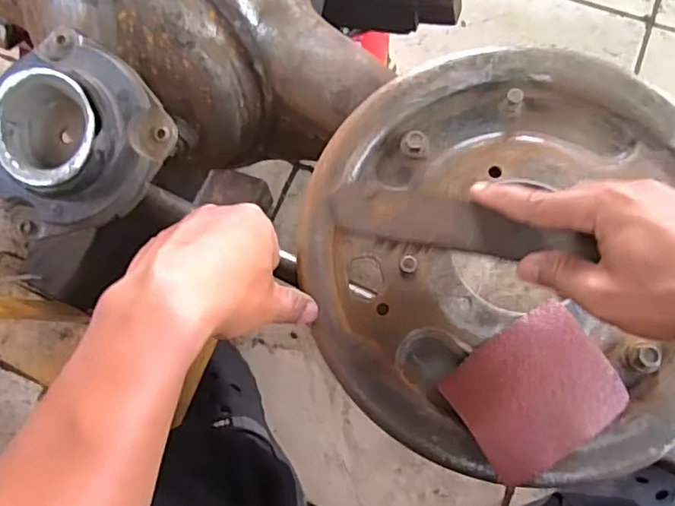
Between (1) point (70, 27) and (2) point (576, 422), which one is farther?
(1) point (70, 27)

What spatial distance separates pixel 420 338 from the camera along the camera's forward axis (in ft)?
1.30

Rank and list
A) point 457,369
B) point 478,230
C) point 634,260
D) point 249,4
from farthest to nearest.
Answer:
point 249,4, point 457,369, point 478,230, point 634,260

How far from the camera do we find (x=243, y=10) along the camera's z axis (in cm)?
42.9

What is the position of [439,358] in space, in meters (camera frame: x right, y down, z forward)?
(0.069, 0.071, 0.393)

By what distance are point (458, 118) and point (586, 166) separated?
9.7cm

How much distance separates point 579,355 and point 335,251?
0.573 ft

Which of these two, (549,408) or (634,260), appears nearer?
(634,260)

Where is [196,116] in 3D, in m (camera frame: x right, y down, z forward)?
(-0.115, -0.111, 0.477)

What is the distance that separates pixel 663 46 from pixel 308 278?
0.70 metres

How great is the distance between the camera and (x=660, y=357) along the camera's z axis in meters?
0.37

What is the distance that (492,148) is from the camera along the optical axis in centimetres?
42.5

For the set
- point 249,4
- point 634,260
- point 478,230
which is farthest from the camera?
point 249,4

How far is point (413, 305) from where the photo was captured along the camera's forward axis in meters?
0.40

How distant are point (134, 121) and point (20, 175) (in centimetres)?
8.3

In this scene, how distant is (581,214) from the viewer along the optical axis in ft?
1.00

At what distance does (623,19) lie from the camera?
0.85 m

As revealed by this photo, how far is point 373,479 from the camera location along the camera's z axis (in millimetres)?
695

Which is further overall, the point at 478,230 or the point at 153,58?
the point at 153,58

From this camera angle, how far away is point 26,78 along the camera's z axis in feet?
1.29

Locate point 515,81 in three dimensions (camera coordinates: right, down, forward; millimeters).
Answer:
(129, -124, 425)

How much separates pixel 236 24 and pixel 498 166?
0.22m

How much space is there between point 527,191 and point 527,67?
0.13m
